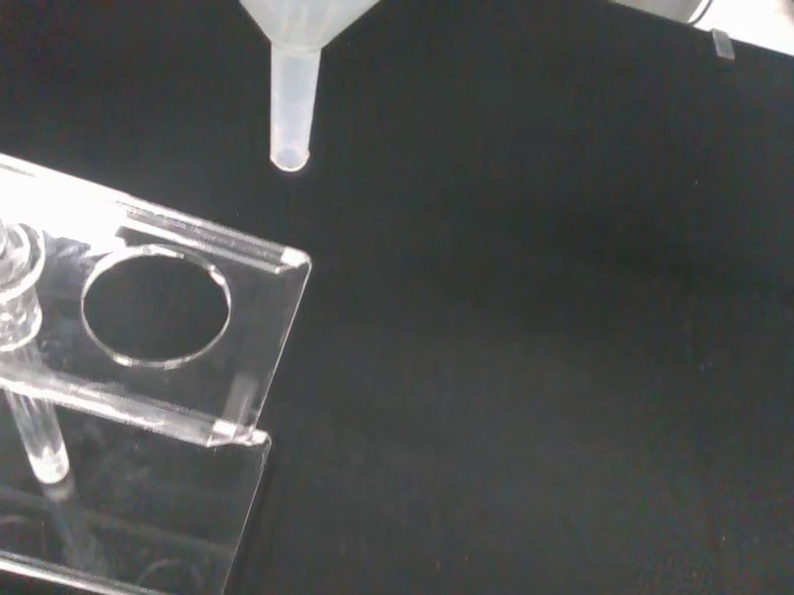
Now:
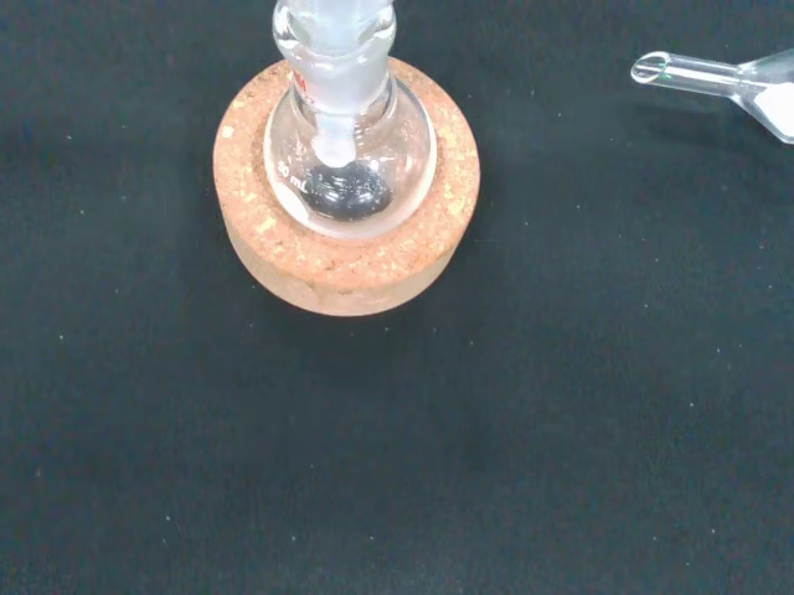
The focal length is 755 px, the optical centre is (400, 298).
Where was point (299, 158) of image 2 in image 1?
out of view
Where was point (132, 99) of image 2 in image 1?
out of view
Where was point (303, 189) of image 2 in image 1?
out of view
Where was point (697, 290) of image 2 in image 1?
out of view
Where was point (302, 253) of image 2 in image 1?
out of view
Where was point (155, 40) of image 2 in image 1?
out of view
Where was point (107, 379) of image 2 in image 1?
out of view
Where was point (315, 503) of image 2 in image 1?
out of view
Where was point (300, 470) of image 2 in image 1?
out of view
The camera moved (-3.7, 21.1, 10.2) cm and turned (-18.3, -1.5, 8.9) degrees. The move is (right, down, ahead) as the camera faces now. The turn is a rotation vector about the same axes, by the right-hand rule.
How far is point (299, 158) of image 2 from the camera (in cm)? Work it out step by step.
Match in image 1: out of view, so can't triangulate
Depth ≈ 21.4 cm
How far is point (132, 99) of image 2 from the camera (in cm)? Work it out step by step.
Match in image 1: out of view, so can't triangulate
Depth ≈ 25.0 cm
